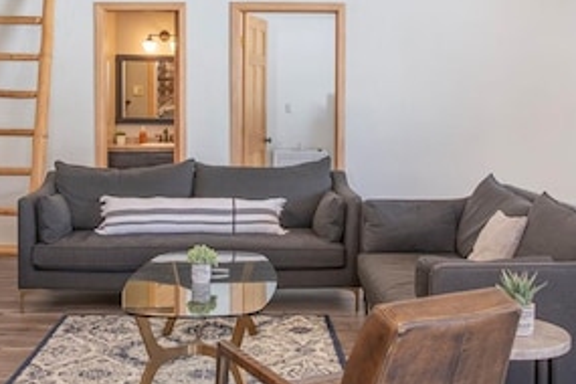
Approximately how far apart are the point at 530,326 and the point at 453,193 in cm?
406

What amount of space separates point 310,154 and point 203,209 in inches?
157

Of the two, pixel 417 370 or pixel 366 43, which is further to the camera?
pixel 366 43

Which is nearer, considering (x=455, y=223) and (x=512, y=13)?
(x=455, y=223)

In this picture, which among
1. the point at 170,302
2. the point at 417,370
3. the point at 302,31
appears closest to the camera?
the point at 417,370

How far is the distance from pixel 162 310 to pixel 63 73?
3617mm

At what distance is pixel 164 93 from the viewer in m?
9.00

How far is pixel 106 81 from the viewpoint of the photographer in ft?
21.1

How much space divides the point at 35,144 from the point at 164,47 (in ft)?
10.5

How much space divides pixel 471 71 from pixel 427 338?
16.0ft

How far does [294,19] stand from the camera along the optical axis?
361 inches

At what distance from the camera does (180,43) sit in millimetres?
6393

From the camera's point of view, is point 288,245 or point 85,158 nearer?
point 288,245

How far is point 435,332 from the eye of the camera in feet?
6.47

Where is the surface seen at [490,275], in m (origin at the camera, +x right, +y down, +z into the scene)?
(0.78, 0.32, 3.07)

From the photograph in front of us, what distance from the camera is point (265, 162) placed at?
8.53 metres

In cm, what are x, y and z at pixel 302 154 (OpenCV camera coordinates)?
(16, -45, 908)

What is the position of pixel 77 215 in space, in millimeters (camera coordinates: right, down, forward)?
(-1420, 150, 5257)

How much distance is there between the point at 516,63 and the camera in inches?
256

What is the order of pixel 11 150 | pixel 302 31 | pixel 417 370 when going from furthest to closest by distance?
pixel 302 31, pixel 11 150, pixel 417 370

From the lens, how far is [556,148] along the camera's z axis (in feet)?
21.6

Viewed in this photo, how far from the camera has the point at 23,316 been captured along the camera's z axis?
4.82 metres

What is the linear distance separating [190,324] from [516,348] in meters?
2.35
